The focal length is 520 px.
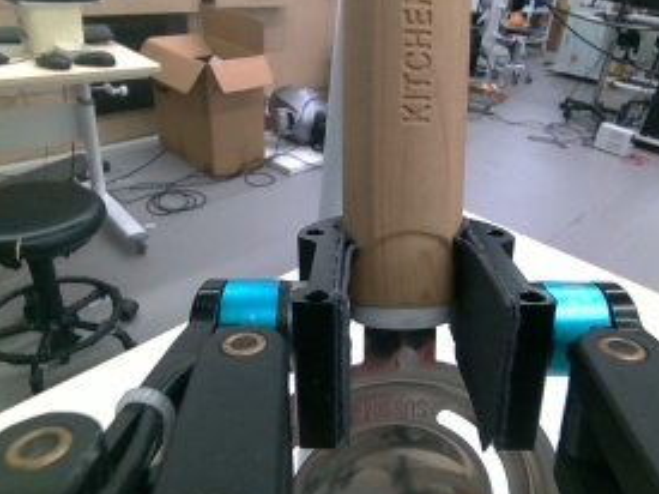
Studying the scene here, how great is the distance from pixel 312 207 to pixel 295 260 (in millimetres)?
422

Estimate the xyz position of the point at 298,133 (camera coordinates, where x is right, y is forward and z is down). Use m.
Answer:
(-0.159, 2.683, -0.588)

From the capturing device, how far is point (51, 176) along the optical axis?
217.3cm

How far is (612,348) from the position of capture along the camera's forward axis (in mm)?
67

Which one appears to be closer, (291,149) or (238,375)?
(238,375)

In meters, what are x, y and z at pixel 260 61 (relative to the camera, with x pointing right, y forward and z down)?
(-0.299, 2.242, -0.802)

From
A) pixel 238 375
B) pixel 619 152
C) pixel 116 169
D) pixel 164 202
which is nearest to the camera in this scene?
pixel 238 375

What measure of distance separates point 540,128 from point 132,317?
298.1 cm

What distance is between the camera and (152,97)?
2705 millimetres

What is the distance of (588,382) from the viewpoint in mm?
64

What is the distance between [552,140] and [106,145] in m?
2.650

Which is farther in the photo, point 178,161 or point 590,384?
point 178,161

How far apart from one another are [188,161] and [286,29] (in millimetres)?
1029

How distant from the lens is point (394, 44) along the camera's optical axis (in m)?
0.088

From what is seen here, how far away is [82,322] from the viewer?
1349 mm

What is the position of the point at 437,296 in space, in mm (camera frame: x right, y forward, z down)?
(21, 100, 9)

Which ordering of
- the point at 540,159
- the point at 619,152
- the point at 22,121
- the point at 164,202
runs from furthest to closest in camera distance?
the point at 619,152 → the point at 540,159 → the point at 164,202 → the point at 22,121

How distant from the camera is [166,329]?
4.921 ft

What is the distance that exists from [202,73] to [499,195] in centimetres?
147.7

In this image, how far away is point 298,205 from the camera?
2.231 m

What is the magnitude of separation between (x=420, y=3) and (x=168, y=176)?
2.432 metres

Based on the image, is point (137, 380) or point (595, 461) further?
point (137, 380)

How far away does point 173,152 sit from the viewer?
260.6 cm
